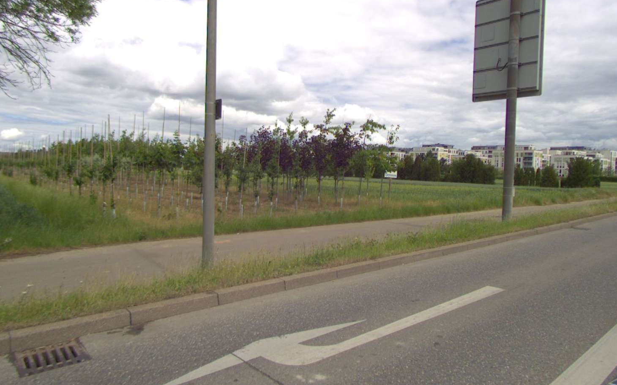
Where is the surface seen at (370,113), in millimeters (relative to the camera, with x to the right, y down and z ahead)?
(3889, -4784, 26573)

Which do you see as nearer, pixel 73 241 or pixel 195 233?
pixel 73 241

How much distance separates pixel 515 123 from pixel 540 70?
1755 mm

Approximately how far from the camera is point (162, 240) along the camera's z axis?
11.6 metres

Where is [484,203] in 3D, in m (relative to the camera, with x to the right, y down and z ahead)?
(11.19, 0.63, 27.47)

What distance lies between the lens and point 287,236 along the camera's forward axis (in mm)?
13017

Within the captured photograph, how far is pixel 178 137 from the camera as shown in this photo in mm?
22766

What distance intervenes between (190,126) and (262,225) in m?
8.89

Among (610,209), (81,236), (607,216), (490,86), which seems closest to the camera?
(81,236)

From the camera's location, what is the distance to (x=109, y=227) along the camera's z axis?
11.4 m

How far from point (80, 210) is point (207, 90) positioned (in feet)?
33.6

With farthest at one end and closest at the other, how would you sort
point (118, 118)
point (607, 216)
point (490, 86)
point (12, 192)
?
point (12, 192) → point (118, 118) → point (607, 216) → point (490, 86)

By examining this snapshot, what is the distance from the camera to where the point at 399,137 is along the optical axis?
2548 centimetres

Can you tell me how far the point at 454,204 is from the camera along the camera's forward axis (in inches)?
980

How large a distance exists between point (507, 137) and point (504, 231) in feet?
15.2

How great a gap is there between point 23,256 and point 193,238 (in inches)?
172

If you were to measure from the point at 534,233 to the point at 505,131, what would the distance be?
4.23 meters

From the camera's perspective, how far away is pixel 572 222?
13.6 meters

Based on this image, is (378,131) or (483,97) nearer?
(483,97)

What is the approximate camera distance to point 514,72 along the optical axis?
13.8m

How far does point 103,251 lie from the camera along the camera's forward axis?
9504 millimetres

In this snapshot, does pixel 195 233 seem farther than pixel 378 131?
No

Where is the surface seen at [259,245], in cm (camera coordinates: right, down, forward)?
(-132, 136, 1110)
